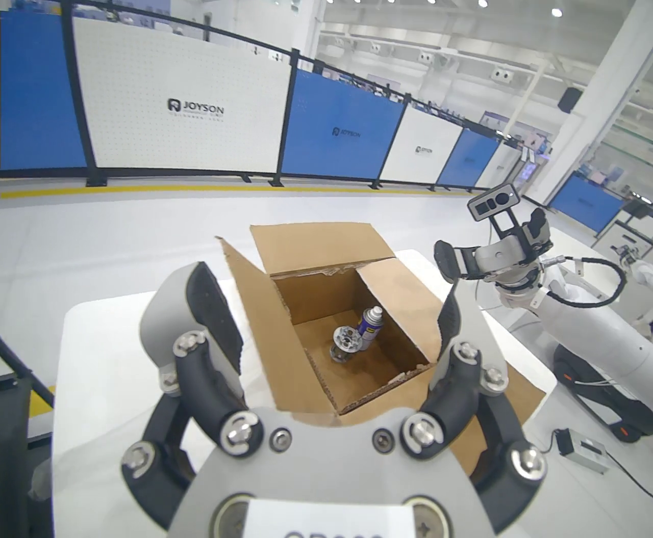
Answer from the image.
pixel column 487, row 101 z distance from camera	188.0 inches.
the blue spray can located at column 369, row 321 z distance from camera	18.3 inches.
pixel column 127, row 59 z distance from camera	55.4 inches.
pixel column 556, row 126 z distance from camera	168.2 inches.
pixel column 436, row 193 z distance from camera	155.2 inches.
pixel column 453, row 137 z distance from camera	132.2 inches.
